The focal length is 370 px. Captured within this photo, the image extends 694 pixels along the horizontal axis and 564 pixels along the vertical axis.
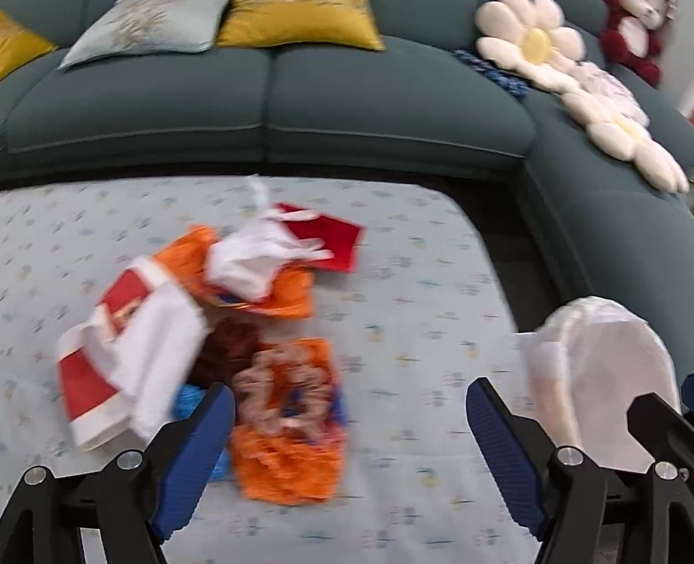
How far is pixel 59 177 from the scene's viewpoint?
0.71 metres

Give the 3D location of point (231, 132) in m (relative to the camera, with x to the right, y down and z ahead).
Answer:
(-0.252, -0.327, 0.731)

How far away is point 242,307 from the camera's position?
298mm

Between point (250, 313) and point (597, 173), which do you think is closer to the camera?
point (250, 313)

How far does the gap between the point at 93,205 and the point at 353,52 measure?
72.5 cm

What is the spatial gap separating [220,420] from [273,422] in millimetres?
138

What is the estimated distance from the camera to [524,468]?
73mm

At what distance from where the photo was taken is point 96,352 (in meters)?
0.21

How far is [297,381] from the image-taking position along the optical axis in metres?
0.27

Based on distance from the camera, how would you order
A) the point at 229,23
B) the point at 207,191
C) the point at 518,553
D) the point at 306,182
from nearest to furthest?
1. the point at 518,553
2. the point at 207,191
3. the point at 306,182
4. the point at 229,23

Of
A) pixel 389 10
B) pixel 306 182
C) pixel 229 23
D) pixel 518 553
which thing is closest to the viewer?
pixel 518 553

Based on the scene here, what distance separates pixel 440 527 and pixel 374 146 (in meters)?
0.77

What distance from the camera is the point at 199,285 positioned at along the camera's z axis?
11.75 inches

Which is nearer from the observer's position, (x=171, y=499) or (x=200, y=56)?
(x=171, y=499)

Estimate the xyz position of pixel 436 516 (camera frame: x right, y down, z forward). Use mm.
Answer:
(71, 188, 245)

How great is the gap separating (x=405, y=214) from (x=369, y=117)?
0.42 metres

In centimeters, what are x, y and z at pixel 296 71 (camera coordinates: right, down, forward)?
(-11.6, -48.0, 73.7)

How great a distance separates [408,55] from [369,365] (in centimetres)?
88.9

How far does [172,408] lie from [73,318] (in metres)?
0.16

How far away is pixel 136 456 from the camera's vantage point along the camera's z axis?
72 millimetres

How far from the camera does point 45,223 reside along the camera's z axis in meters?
0.33

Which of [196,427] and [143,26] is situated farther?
[143,26]

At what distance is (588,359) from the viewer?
1.440 ft
